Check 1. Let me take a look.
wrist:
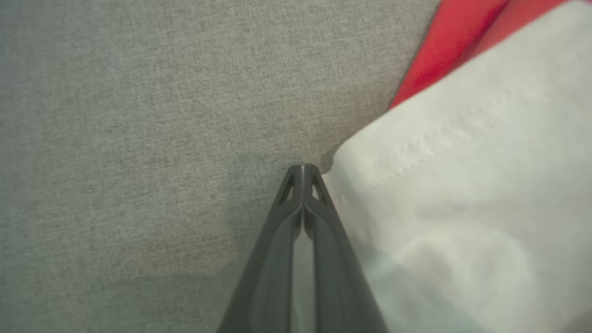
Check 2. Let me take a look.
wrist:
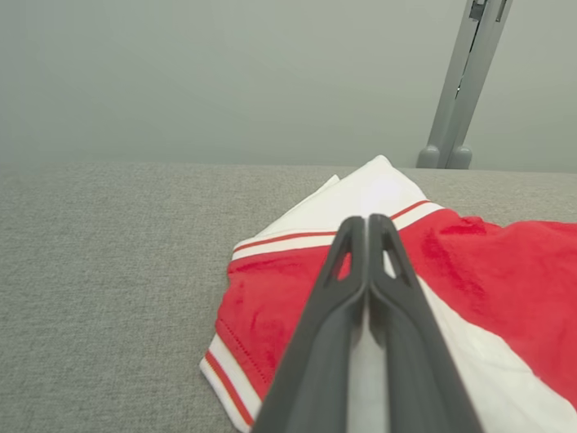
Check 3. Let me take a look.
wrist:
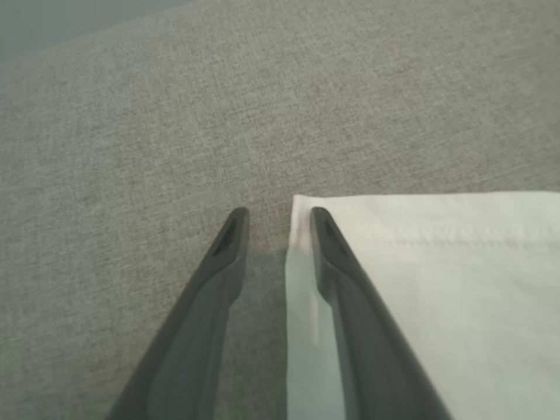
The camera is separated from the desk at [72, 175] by 113 millimeters.
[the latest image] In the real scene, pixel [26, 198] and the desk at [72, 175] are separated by 21 millimeters, point to point.
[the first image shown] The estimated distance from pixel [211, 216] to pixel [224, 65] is 73 millimeters.
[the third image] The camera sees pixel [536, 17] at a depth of 136 millimeters.
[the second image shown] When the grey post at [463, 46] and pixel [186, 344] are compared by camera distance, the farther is the grey post at [463, 46].
